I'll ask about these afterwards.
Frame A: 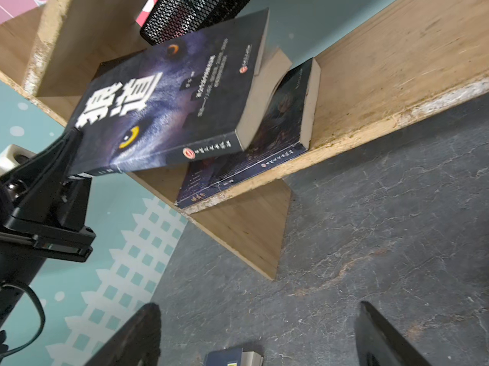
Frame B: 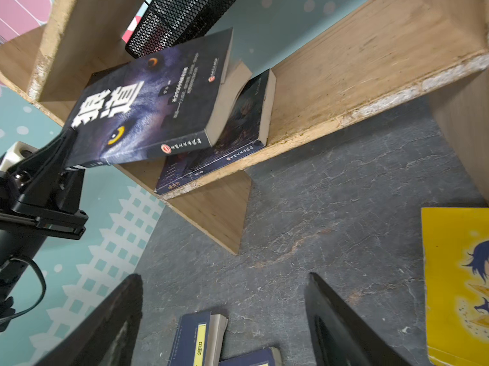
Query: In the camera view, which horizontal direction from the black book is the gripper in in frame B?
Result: Right
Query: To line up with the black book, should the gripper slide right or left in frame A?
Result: Left
